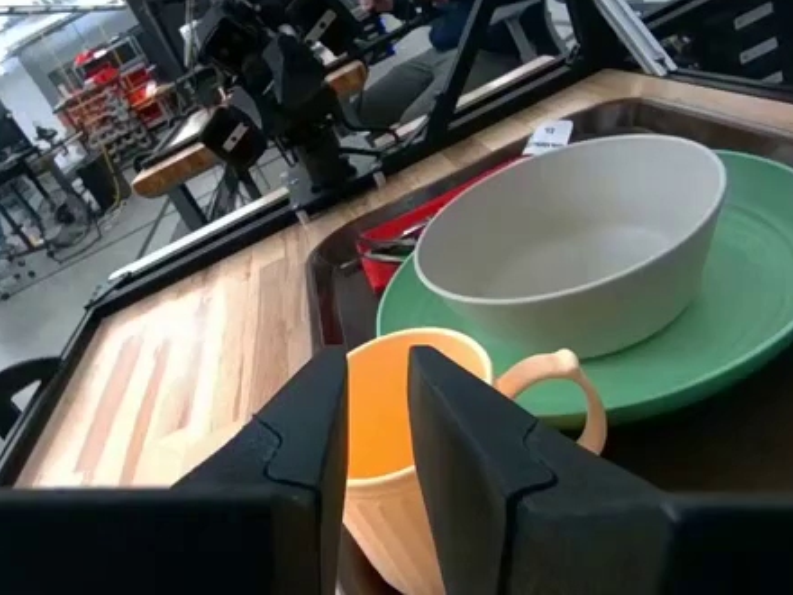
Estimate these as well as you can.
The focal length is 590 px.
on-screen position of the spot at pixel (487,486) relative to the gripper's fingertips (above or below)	below
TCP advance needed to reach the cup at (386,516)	68 mm
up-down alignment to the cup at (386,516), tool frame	down by 95 mm
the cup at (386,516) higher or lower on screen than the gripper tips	lower
